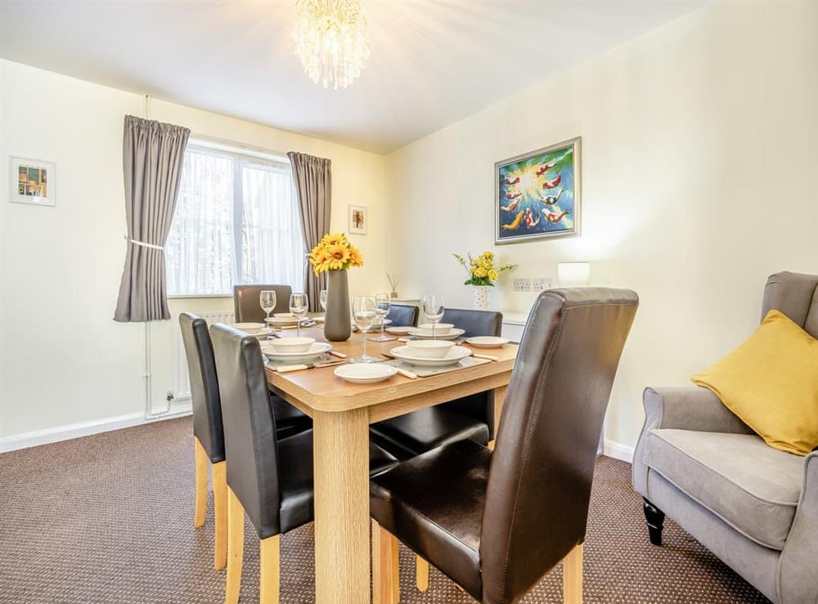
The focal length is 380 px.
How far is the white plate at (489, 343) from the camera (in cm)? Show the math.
Opposite edges: (464, 341), (509, 341)
Physical span ≈ 17.4 cm
Apparent span = 509 - 464 = 45 px
Distance = focal length · physical span / apparent span = 380 · 17.4 / 45 = 146.9 cm
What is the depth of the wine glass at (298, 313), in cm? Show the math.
Opposite edges: (298, 293), (298, 336)
Physical span ≈ 19.5 cm
Apparent span = 336 - 293 = 43 px
Distance = focal length · physical span / apparent span = 380 · 19.5 / 43 = 172.3 cm
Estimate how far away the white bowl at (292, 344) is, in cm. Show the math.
Opposite edges: (269, 344), (314, 342)
Physical span ≈ 15.2 cm
Apparent span = √((314 - 269)² + (344 - 342)²) = 45 px
Distance = focal length · physical span / apparent span = 380 · 15.2 / 45 = 128.4 cm
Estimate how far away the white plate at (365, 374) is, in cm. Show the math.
Opposite edges: (334, 372), (397, 372)
Physical span ≈ 16.6 cm
Apparent span = 397 - 334 = 63 px
Distance = focal length · physical span / apparent span = 380 · 16.6 / 63 = 100.1 cm
